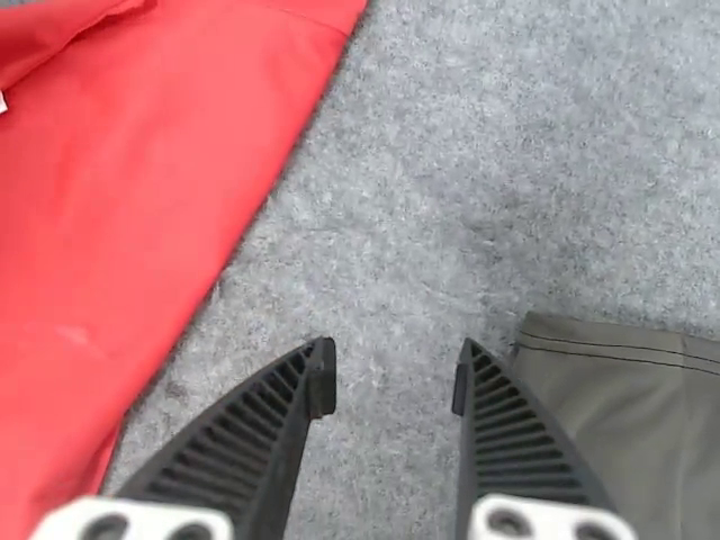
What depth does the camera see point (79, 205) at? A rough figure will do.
25 centimetres
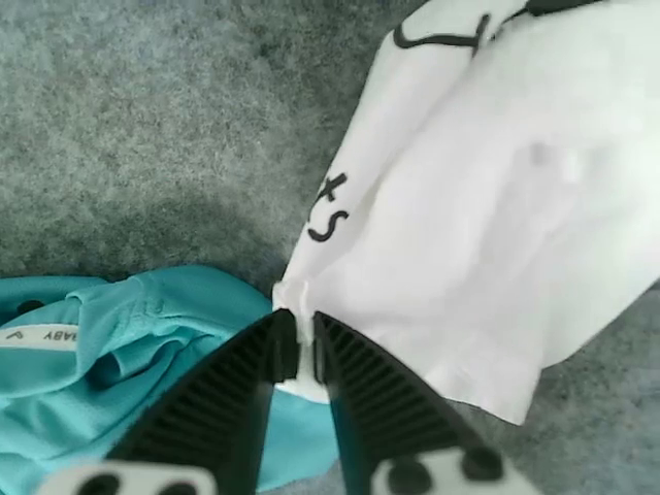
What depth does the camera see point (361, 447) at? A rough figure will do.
8 centimetres
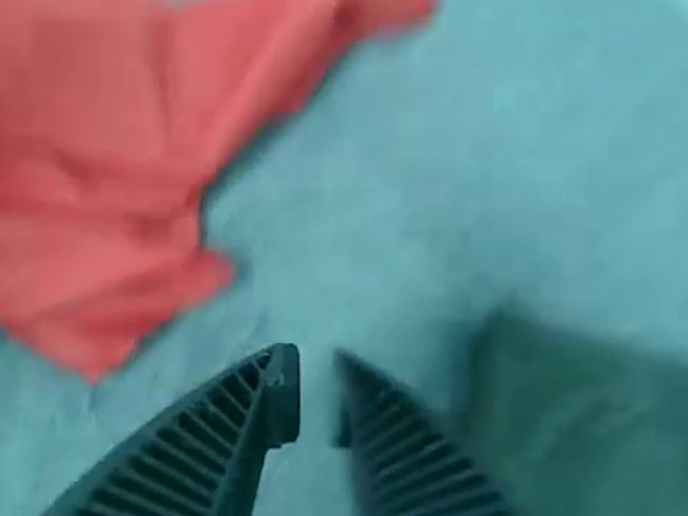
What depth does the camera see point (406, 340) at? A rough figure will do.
33 centimetres
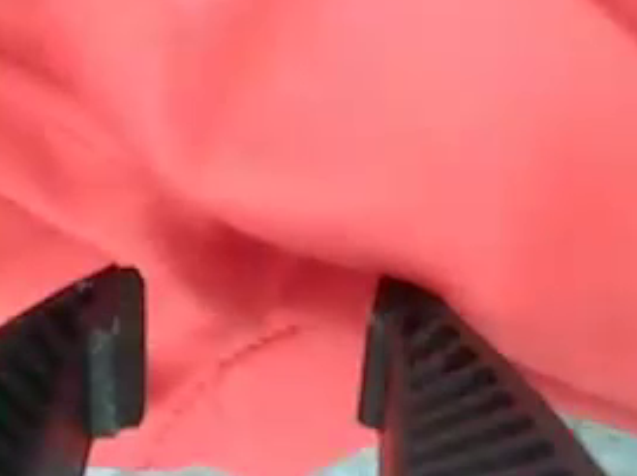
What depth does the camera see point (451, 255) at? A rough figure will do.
14 centimetres
